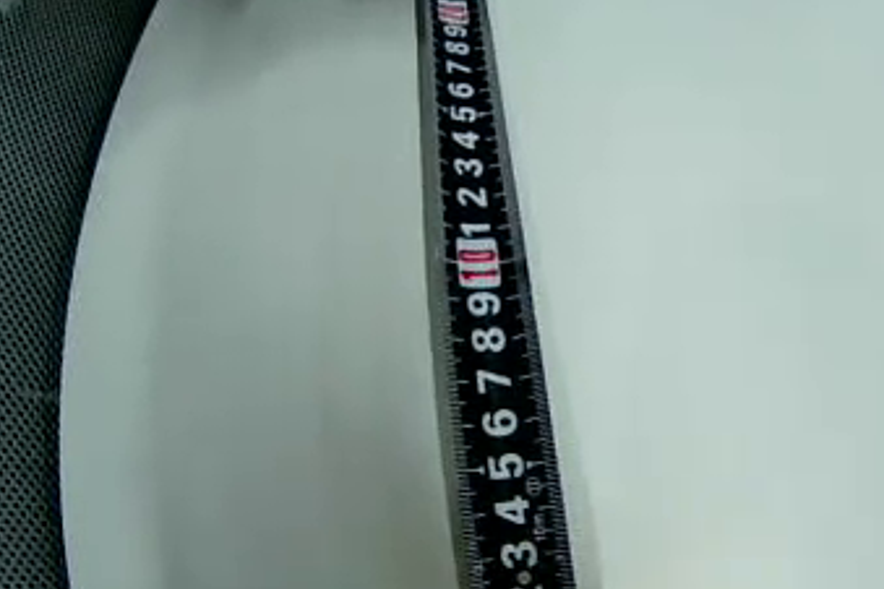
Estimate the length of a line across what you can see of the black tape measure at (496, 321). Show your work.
Real span ≈ 2.2 cm
Edge pixels: (443, 328), (533, 317)
Apparent span = sqrt((533 - 443)^2 + (328 - 317)^2) = 91 px
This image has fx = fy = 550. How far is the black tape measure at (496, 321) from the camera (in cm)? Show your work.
Depth = focal length * real span / apparent span = 550 * 2.2 / 91 = 13.3 cm
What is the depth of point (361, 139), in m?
0.160
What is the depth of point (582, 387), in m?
0.140
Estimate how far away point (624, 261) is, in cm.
14.7
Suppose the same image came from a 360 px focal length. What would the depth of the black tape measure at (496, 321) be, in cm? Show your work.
Depth = focal length * real span / apparent span = 360 * 2.2 / 91 = 8.7 cm
